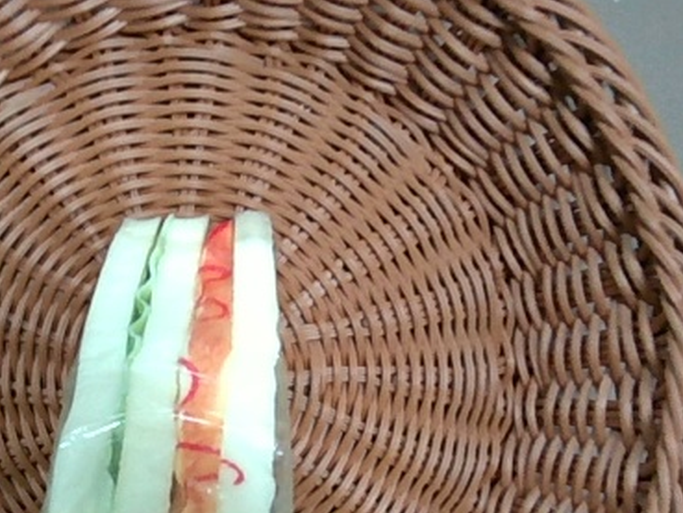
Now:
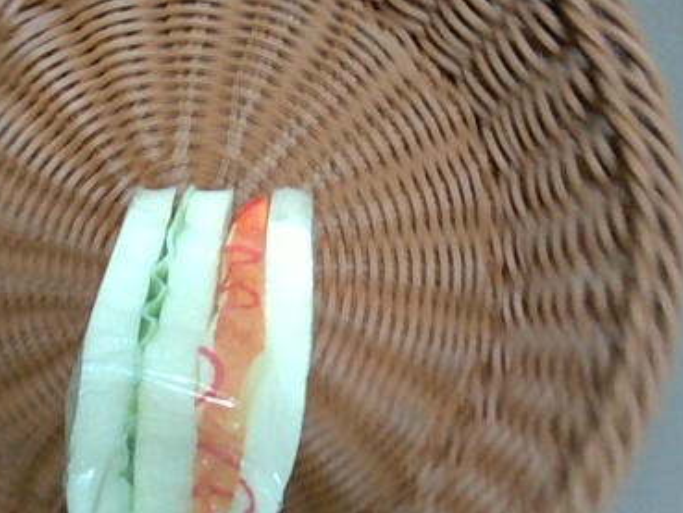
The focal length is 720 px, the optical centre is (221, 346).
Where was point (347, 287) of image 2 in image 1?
[357, 391]
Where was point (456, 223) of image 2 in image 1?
[469, 326]
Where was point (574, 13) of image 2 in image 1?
[607, 128]
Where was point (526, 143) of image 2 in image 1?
[543, 248]
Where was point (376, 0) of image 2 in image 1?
[389, 94]
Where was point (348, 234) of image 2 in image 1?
[360, 336]
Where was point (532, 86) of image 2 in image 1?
[552, 192]
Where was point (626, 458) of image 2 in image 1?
out of view
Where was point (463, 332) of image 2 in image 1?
[474, 439]
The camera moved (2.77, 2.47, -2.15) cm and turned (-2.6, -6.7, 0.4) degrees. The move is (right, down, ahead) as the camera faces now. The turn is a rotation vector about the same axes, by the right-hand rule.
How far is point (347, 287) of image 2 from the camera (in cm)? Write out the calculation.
Match in image 1: (357, 391)
Lens distortion: small
Corrected for the turn = (357, 391) rotated by (2.6, 6.7, -0.4) degrees = (446, 358)
Shift in x = 446 - 347 = 99 px
Pixels from centre = 446 - 221 = 225 px
Depth = (focal length * move right - pixels from centre * move ahead) / shift = (720 * 2.77 - 225 * (-2.15)) / 99 = (1994.4 - (-483.75)) / 99 = 2478.15 / 99 = 25.0 cm
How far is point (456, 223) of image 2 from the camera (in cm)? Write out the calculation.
Match in image 1: (469, 326)
Lens distortion: small
Corrected for the turn = (469, 326) rotated by (2.6, 6.7, -0.4) degrees = (568, 289)
Shift in x = 568 - 456 = 112 px
Pixels from centre = 568 - 221 = 347 px
Depth = (focal length * move right - pixels from centre * move ahead) / shift = (720 * 2.77 - 347 * (-2.15)) / 112 = (1994.4 - (-746.05)) / 112 = 2740.45 / 112 = 24.5 cm
